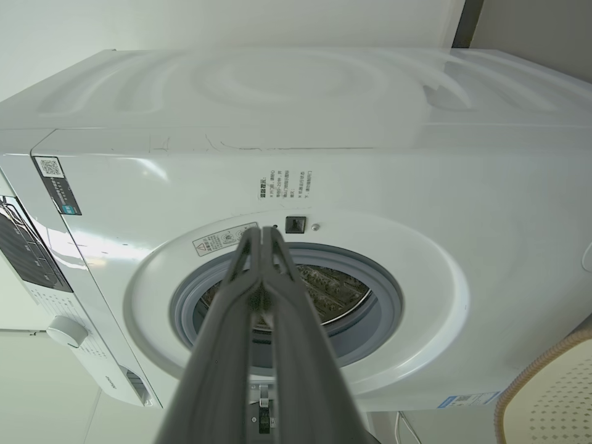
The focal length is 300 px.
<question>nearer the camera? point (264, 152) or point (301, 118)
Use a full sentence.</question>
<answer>The nearer to the camera, of point (264, 152) and point (301, 118), is point (264, 152).</answer>
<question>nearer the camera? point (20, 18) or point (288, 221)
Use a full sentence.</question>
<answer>The nearer to the camera, of point (20, 18) and point (288, 221), is point (288, 221).</answer>
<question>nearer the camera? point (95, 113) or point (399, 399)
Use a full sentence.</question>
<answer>The nearer to the camera, of point (95, 113) and point (399, 399), is point (95, 113).</answer>
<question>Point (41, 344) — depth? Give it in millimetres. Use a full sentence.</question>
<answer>From the lens, point (41, 344) is about 1255 millimetres away.</answer>
